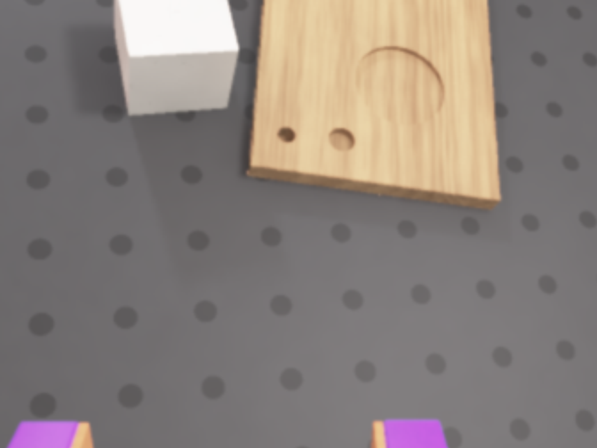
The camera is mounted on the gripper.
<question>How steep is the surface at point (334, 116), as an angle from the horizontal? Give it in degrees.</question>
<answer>0 deg</answer>
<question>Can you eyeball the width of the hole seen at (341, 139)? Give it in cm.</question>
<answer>1.3 centimetres</answer>
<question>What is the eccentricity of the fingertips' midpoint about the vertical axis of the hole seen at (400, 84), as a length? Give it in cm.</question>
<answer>23.9 centimetres</answer>
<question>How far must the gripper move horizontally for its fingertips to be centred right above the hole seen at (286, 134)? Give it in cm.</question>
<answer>18.5 centimetres</answer>
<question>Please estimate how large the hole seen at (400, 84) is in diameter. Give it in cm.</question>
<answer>4.8 centimetres</answer>
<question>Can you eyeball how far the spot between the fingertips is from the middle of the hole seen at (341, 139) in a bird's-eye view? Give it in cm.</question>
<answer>19.4 centimetres</answer>
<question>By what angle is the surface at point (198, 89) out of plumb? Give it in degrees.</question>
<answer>0 deg</answer>
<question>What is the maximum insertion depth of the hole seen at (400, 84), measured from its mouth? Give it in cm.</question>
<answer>0.3 centimetres</answer>
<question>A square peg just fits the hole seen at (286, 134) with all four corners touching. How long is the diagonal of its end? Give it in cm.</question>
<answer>0.9 centimetres</answer>
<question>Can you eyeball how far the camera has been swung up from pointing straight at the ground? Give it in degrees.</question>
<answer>27 deg</answer>
